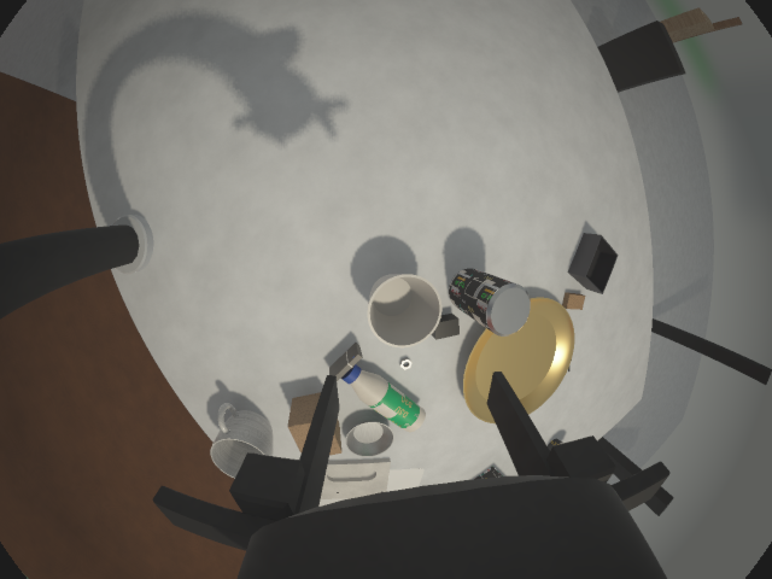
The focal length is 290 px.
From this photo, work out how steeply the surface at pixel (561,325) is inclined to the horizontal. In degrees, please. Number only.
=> 31
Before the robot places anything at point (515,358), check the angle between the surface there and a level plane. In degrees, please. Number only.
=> 0
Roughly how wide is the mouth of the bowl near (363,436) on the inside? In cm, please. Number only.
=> 8
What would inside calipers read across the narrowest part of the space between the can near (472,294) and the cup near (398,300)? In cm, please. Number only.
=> 4
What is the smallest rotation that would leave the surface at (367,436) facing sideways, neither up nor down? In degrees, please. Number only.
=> 89
